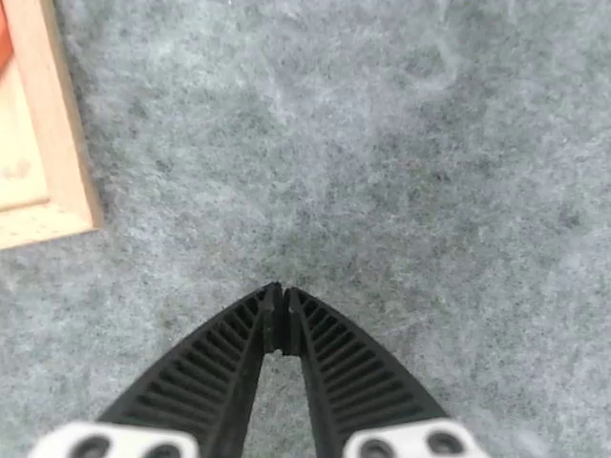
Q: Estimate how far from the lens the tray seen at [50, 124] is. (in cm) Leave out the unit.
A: 12.5
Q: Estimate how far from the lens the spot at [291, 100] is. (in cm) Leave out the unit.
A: 13.3
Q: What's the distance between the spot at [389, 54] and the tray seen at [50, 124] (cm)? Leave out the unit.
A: 10.4
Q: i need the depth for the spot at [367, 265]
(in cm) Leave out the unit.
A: 13.8
